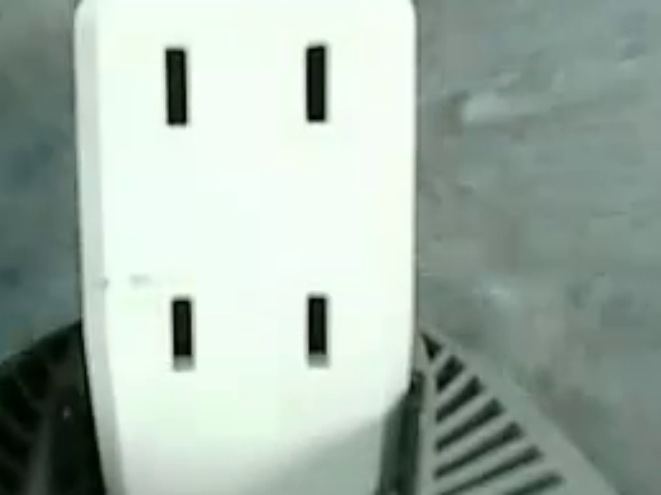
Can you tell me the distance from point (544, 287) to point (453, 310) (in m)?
0.014

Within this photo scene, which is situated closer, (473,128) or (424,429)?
(424,429)

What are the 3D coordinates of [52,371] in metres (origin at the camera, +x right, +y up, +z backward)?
(-0.028, -0.013, -0.116)

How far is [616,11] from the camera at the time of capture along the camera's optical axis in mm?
175

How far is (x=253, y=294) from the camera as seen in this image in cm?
11.1

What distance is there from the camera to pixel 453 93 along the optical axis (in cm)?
17.6

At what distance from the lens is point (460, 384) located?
11.7 centimetres

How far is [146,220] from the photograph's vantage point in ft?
0.354

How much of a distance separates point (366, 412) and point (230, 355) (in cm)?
1.5

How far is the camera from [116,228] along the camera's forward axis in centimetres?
10.8

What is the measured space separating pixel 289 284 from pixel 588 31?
0.084 metres

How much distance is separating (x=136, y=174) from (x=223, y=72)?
13 mm

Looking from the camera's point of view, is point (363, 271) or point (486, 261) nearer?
point (363, 271)

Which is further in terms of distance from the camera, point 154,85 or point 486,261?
point 486,261

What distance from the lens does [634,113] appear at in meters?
0.176

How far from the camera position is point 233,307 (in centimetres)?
11.1

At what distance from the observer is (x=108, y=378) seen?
0.365 ft

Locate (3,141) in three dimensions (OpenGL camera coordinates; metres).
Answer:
(-0.052, 0.017, -0.178)

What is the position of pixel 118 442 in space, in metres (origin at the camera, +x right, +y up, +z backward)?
(-0.021, -0.019, -0.113)

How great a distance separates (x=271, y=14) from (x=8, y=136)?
8.6 cm
